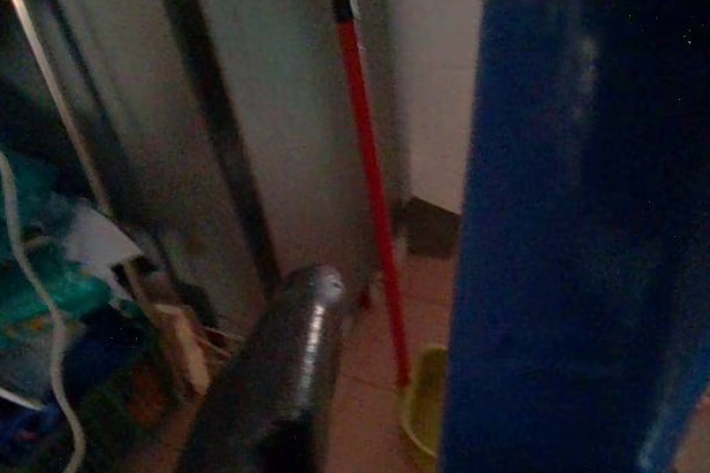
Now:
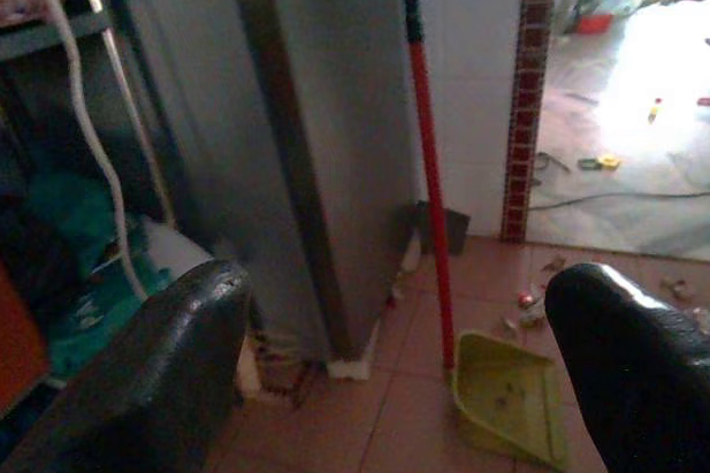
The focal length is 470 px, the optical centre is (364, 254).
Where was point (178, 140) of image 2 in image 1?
[114, 121]
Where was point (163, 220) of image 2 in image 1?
[96, 204]
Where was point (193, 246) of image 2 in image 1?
[123, 237]
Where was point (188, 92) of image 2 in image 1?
[115, 68]
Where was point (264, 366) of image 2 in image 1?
[214, 364]
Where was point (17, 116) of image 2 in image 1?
out of view
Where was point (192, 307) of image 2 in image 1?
on the gripper
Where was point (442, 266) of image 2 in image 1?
[392, 278]
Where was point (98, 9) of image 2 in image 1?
out of view
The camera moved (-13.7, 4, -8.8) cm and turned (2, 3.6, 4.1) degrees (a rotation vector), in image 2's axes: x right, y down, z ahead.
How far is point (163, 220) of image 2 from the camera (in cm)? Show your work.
Match in image 1: (96, 204)
Lens distortion: small
Corrected for the turn = (96, 204) rotated by (-2, -3.6, -4.1) degrees = (54, 240)
Parallax in x = 54 - 163 = -109 px
Pixels from centre = 54 - 364 = -310 px
Depth = (focal length × move right - pixels from centre × move ahead) / parallax = (470 × (-13.7) - (-310) × (-8.8)) / (-109) = (-6439 - 2728) / (-109) = -9167 / (-109) = 84.1 cm
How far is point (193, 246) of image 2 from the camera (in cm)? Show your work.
Match in image 1: (123, 237)
Lens distortion: small
Corrected for the turn = (123, 237) rotated by (-2, -3.6, -4.1) degrees = (84, 272)
Parallax in x = 84 - 193 = -109 px
Pixels from centre = 84 - 364 = -280 px
Depth = (focal length × move right - pixels from centre × move ahead) / parallax = (470 × (-13.7) - (-280) × (-8.8)) / (-109) = (-6439 - 2464) / (-109) = -8903 / (-109) = 81.7 cm
